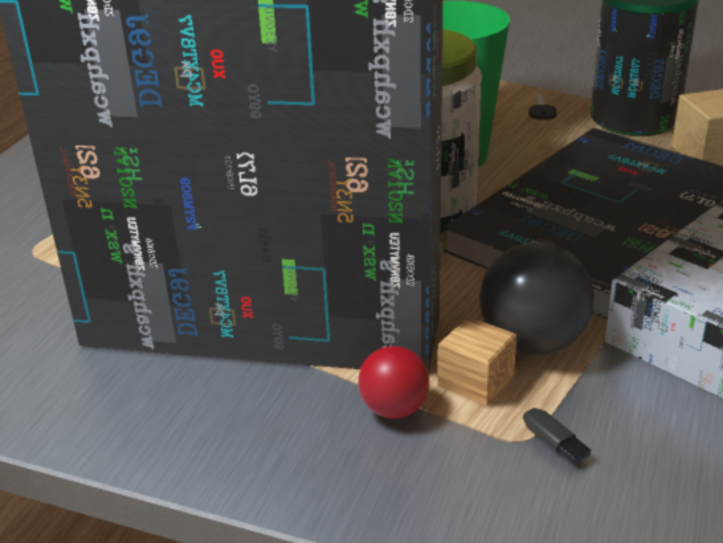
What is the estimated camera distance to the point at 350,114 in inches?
20.29

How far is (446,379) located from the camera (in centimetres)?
58.4

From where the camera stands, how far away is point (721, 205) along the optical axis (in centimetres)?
66.4

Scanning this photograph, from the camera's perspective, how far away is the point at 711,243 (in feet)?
2.058

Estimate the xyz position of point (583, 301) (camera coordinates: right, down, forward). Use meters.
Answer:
(0.126, 0.017, 0.580)

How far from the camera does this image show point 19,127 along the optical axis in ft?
8.951

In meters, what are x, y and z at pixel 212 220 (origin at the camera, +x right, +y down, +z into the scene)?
(-0.083, -0.028, 0.565)

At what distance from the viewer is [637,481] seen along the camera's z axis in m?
0.526

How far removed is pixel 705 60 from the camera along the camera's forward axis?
98.3 cm

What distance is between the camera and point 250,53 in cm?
50.6

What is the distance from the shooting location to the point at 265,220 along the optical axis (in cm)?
55.9

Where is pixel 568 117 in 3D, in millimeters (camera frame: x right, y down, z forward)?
(179, -133, 887)
